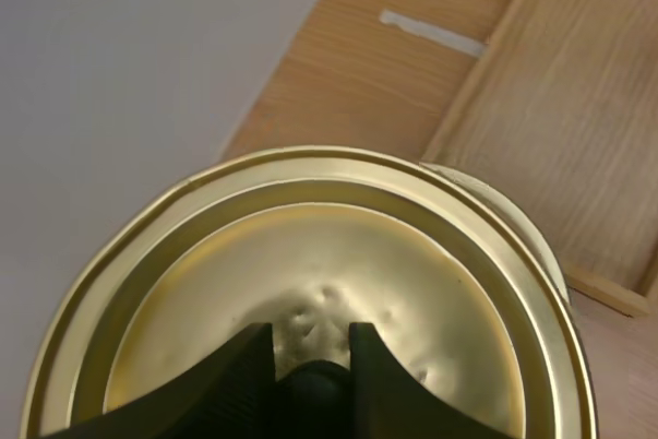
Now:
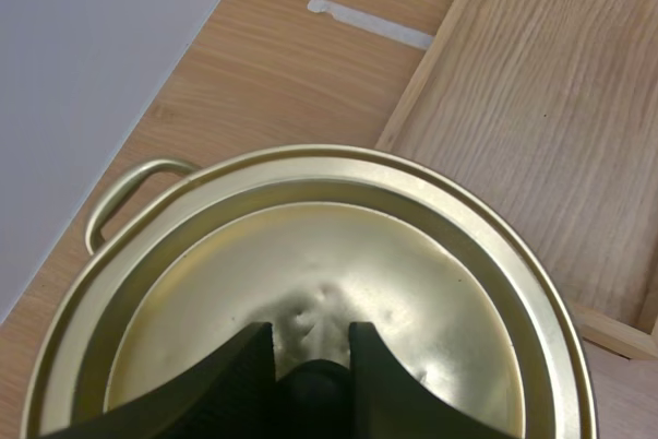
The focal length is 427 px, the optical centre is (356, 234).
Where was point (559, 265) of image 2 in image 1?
[577, 241]
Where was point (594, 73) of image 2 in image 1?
[624, 79]
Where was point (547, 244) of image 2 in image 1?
[569, 223]
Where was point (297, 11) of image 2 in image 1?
[371, 23]
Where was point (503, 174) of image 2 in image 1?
[537, 165]
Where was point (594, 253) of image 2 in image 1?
[608, 232]
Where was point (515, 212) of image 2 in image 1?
[544, 197]
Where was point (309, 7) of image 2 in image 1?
[381, 19]
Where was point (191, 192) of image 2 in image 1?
moved
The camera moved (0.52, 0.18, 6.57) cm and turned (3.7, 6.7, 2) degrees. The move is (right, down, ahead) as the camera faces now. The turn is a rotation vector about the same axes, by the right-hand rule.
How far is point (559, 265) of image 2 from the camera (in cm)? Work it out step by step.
In image 1: (577, 241)
Lens distortion: small
With the camera's turn undone = (577, 241) rotated by (-3.7, -6.7, -2) degrees = (518, 261)
Parallax in x = 518 - 559 = -41 px
Pixels from centre = 518 - 356 = 162 px
Depth = (focal length × move right - pixels from centre × move ahead) / parallax = (427 × 0.52 - 162 × 6.57) / (-41) = (222.04 - 1064.34) / (-41) = -842.3 / (-41) = 20.5 cm
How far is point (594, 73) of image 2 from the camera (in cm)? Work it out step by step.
In image 1: (624, 79)
Lens distortion: small
With the camera's turn undone = (624, 79) rotated by (-3.7, -6.7, -2) degrees = (550, 110)
Parallax in x = 550 - 594 = -44 px
Pixels from centre = 550 - 356 = 194 px
Depth = (focal length × move right - pixels from centre × move ahead) / parallax = (427 × 0.52 - 194 × 6.57) / (-44) = (222.04 - 1274.58) / (-44) = -1052.54 / (-44) = 23.9 cm
